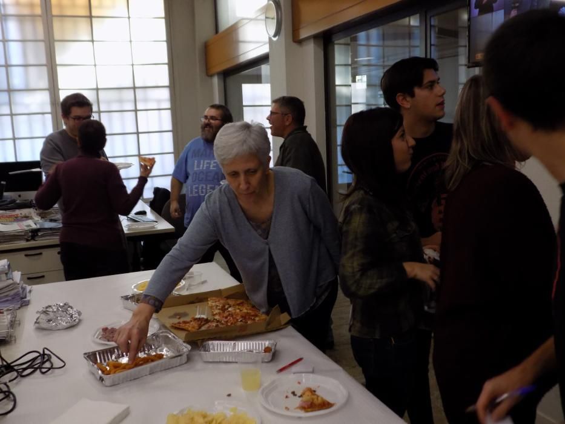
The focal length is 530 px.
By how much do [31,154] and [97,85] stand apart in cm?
119

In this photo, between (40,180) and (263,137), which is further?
(40,180)

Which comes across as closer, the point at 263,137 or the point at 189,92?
the point at 263,137

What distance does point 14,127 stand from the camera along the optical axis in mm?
6529

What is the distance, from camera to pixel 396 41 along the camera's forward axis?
3.53 m

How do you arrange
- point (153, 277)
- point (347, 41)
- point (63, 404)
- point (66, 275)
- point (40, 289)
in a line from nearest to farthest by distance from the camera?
point (63, 404) → point (153, 277) → point (40, 289) → point (66, 275) → point (347, 41)

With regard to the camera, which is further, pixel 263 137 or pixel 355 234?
pixel 263 137

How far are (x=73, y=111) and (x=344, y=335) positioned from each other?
7.18 ft

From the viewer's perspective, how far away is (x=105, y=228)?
2.81 metres

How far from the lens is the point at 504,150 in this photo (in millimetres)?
1299

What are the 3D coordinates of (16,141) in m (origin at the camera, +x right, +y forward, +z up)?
(-3.27, 6.56, 0.87)

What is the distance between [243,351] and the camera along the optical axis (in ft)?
5.07

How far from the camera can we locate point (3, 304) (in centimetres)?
208

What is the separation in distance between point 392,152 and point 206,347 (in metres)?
0.79

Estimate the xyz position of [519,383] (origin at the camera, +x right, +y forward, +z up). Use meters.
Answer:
(0.43, 0.97, -0.31)

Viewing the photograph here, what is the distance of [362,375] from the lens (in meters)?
2.86

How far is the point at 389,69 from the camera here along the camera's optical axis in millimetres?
2219

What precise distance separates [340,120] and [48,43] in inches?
167

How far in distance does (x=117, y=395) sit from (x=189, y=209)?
8.10 feet

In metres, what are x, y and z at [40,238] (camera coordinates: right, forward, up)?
(-1.53, 3.37, -0.17)

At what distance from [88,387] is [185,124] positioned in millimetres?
6122

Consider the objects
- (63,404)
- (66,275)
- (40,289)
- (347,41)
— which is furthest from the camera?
(347,41)

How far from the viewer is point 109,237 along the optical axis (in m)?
2.83
